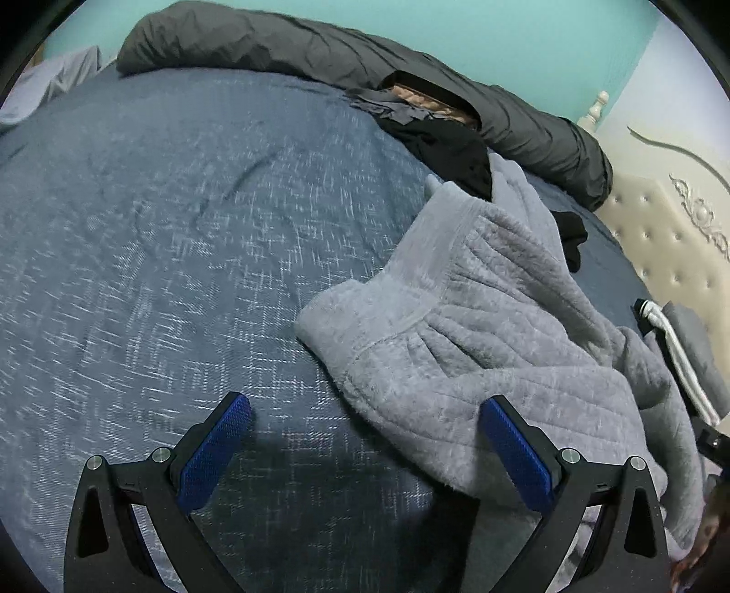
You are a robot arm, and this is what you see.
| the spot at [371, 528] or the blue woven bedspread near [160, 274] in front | spot at [371, 528] |
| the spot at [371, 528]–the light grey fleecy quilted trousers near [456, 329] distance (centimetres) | 11.6 |
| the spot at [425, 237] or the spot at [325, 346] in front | spot at [325, 346] |
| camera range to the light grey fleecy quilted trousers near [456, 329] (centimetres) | 14.4 |
